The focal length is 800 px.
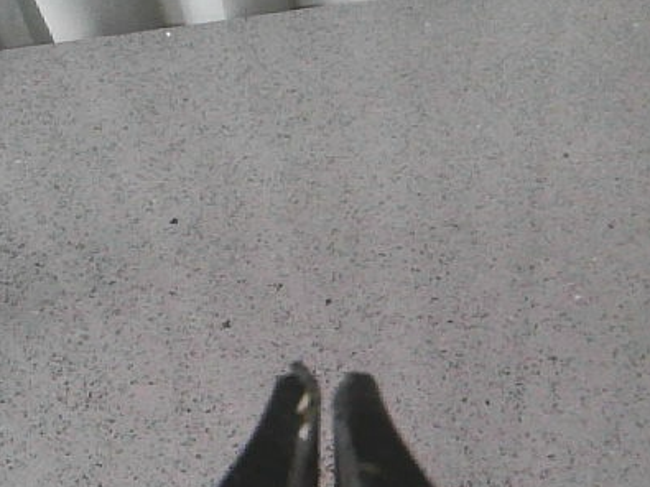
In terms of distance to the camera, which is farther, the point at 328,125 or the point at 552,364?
the point at 328,125

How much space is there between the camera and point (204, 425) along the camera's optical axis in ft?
1.401

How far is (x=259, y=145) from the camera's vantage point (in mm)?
555

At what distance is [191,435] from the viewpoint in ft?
1.393

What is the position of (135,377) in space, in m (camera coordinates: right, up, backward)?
(-0.105, -0.074, -0.451)

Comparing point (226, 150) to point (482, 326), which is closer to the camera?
point (482, 326)

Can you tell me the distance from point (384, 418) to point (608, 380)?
34.3 cm

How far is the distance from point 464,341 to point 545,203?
0.360ft

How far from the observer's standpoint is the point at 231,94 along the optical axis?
0.594 meters

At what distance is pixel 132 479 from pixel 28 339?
0.385 ft

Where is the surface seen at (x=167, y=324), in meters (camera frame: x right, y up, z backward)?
(-0.092, -0.047, -0.471)

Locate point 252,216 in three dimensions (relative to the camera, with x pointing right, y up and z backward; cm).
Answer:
(-4.7, 1.7, -51.5)

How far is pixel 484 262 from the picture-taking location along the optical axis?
1.533ft

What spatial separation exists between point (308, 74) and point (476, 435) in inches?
12.04

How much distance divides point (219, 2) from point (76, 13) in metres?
0.119

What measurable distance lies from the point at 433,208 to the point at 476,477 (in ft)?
0.564

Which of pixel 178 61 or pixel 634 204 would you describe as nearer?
pixel 634 204

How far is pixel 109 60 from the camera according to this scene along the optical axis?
0.641 m

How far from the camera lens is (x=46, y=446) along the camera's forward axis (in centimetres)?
43.1

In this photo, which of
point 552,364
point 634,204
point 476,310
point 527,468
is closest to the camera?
point 527,468

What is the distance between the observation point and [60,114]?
1.992 feet

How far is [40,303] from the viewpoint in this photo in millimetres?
494

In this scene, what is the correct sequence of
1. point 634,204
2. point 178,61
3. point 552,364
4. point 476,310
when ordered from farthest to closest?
1. point 178,61
2. point 634,204
3. point 476,310
4. point 552,364
